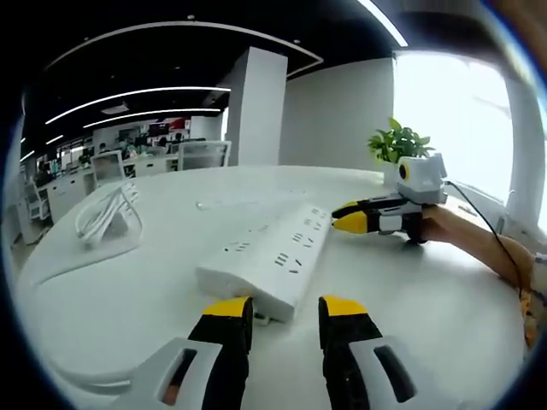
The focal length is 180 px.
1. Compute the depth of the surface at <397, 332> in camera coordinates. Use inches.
3.9 inches, roughly.
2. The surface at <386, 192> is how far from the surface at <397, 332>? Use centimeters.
roughly 62.7 centimeters
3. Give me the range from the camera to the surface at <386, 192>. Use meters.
Roughly 0.611 meters from the viewpoint.
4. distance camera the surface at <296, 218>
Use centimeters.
Around 21.6 centimeters.
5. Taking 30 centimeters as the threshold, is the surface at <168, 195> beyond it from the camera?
yes
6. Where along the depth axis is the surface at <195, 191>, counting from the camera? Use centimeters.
Somewhere near 40.1 centimeters.
